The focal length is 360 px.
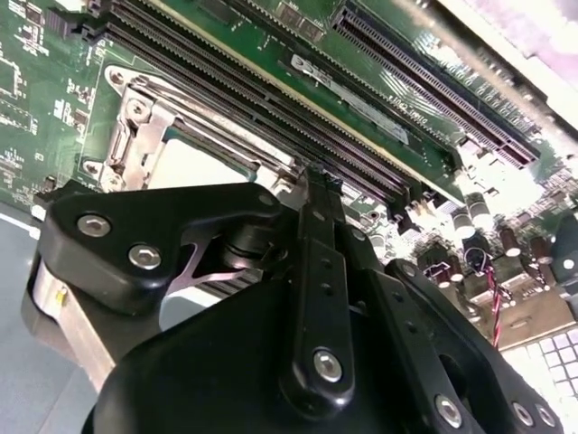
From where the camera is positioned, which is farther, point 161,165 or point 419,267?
point 419,267

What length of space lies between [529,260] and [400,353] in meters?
0.131

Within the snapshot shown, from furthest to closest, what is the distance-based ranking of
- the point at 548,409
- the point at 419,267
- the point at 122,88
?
the point at 419,267
the point at 122,88
the point at 548,409

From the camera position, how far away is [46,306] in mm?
76

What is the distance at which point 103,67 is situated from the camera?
0.455 feet

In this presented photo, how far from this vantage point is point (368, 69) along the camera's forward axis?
125 millimetres

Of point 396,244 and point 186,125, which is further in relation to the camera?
point 396,244

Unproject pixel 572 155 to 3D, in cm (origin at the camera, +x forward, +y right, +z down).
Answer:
(13.7, 11.0, -2.3)

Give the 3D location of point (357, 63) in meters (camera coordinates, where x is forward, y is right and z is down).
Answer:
(0.125, 0.024, -0.053)

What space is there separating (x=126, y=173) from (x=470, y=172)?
0.152 meters

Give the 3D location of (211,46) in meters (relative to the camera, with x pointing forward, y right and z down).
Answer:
(0.128, -0.027, -0.061)

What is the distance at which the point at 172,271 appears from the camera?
0.073m

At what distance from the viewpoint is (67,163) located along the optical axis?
0.579 feet

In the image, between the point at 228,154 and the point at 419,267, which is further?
the point at 419,267

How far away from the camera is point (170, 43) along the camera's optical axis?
0.408ft

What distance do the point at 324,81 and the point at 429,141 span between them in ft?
0.163

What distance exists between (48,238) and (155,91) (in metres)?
0.087

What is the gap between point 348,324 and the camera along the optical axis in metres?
0.075

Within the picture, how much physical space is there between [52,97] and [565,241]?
9.22 inches

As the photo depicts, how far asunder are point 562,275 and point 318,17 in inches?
6.03

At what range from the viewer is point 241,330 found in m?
0.070

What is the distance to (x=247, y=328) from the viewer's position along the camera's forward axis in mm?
71

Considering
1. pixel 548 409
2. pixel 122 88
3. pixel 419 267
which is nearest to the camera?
pixel 548 409
